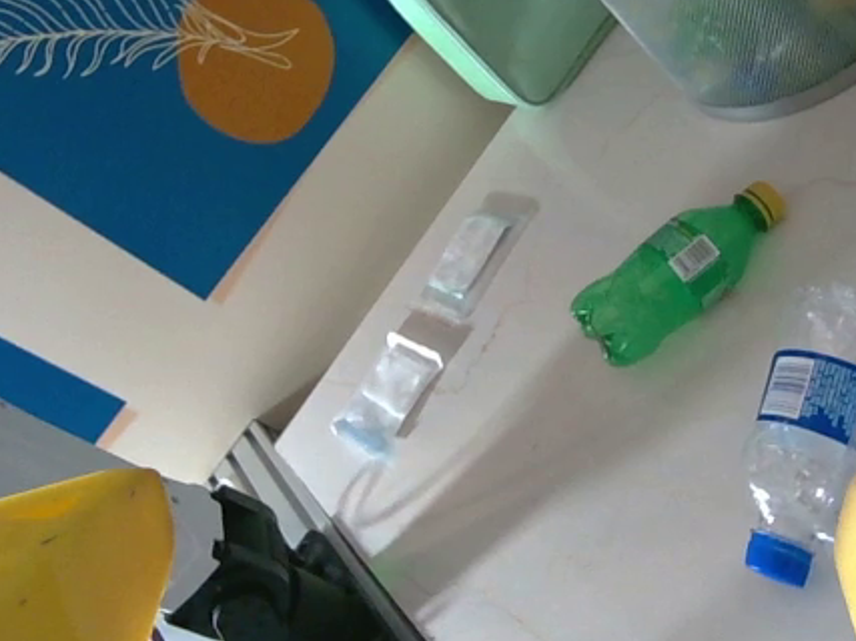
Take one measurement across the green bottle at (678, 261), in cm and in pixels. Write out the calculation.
True size ≈ 5.9 cm
Edge pixels: (656, 233), (713, 303)
Size in the image = √((713 − 656)² + (303 − 233)²) = 90 px
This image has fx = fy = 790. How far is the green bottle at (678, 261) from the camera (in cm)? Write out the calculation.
Depth = focal length × true size / size in the image = 790 × 5.9 / 90 = 51.8 cm
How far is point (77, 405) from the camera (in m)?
0.76
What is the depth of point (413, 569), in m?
0.58
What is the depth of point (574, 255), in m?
0.67
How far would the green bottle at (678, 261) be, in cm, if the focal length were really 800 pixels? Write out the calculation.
Depth = focal length × true size / size in the image = 800 × 5.9 / 90 = 52.4 cm
